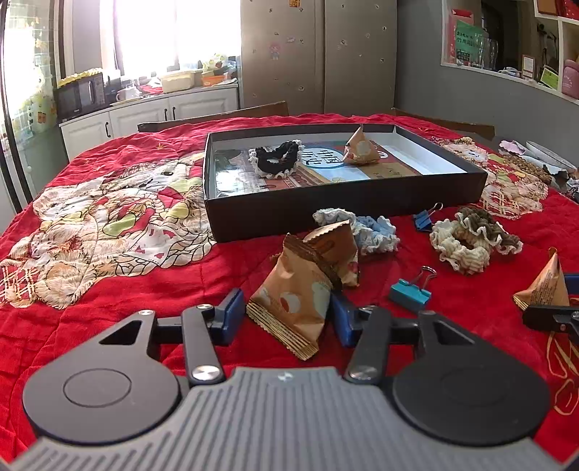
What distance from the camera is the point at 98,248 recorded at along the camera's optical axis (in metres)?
0.210

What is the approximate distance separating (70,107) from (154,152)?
5.745 feet

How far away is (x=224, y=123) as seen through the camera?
21.34 inches

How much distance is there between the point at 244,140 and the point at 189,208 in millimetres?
167

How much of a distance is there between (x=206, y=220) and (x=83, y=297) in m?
0.133

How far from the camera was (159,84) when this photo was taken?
1.576 meters

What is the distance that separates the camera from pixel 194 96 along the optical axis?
1513 millimetres

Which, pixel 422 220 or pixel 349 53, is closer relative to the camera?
pixel 422 220

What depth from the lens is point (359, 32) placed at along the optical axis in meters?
1.158

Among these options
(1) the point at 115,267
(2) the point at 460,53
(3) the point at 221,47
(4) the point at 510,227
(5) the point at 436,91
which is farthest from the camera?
(3) the point at 221,47

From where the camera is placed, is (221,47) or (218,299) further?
(221,47)

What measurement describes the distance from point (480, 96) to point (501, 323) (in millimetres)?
1232

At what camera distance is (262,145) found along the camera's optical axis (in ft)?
1.280

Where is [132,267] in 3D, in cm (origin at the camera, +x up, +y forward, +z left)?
(-2.9, 18.9, 12.2)

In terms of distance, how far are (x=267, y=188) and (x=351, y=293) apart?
154 mm

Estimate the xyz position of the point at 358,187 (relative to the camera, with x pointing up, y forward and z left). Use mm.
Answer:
(36, 220, -60)

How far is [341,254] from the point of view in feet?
0.559

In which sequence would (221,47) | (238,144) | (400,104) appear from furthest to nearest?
(221,47) > (400,104) > (238,144)

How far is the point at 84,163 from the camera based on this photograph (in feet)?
1.368

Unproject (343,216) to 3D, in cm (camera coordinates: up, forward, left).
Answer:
(1.0, 18.8, -4.0)

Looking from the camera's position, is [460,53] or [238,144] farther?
[460,53]

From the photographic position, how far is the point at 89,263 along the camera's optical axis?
0.191 m

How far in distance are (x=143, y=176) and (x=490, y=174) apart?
555 millimetres
